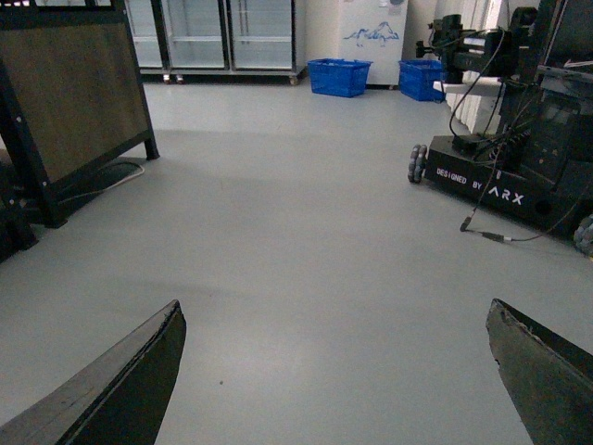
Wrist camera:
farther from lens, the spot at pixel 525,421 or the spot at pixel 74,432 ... The spot at pixel 525,421.
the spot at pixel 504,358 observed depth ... 90 millimetres.
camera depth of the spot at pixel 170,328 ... 89 millimetres.
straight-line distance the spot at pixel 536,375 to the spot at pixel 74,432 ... 92 millimetres.
